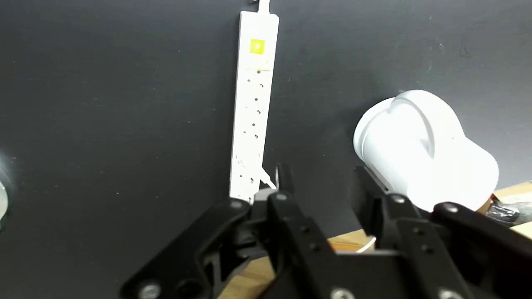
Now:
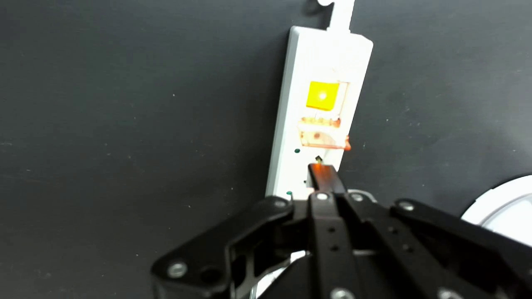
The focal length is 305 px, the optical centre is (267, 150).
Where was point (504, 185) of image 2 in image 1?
[377, 104]
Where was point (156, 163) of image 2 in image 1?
[169, 94]
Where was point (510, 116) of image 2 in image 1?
[371, 60]
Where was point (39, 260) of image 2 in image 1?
[98, 162]
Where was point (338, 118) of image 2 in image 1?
[267, 59]
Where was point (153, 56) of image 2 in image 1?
[168, 29]
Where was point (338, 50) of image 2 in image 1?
[262, 22]
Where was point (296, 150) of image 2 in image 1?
[248, 80]
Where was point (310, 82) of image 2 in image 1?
[251, 39]
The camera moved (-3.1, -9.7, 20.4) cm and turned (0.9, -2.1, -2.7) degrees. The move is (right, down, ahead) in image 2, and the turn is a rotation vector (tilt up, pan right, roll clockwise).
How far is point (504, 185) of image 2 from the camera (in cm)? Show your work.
In image 1: (377, 104)
Lens distortion: small
Corrected for the turn = (377, 104) rotated by (-0.9, 2.1, 2.7) degrees = (392, 114)
Parallax in x = 392 - 504 = -112 px
Pixels from centre = 392 - 267 = 125 px
Depth = (focal length * move right - pixels from centre * move ahead) / parallax = (305 * (-3.1) - 125 * 20.4) / (-112) = (-945.5 - 2550) / (-112) = -3495.5 / (-112) = 31.2 cm
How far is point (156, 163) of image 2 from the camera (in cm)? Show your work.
In image 1: (169, 94)
Lens distortion: small
Corrected for the turn = (169, 94) rotated by (-0.9, 2.1, 2.7) degrees = (184, 95)
Parallax in y = 95 - 163 = -68 px
Pixels from centre = 95 - 150 = -55 px
Depth = (focal length * move down - pixels from centre * move ahead) / parallax = (305 * (-9.7) - (-55) * 20.4) / (-68) = (-2958.5 - (-1122)) / (-68) = -1836.5 / (-68) = 27.0 cm
